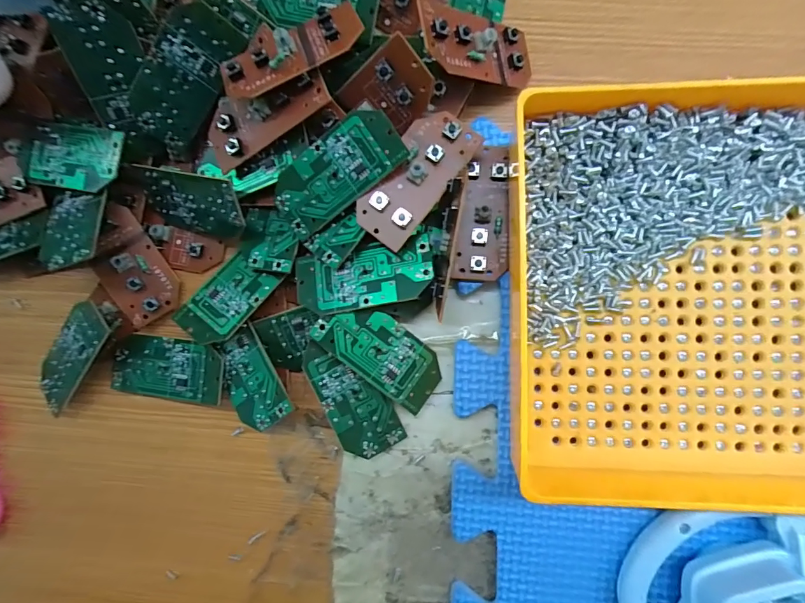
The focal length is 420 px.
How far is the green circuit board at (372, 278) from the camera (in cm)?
18.4
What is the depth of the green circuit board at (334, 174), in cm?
17.9
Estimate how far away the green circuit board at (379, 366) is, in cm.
19.0
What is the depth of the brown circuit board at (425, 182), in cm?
17.7
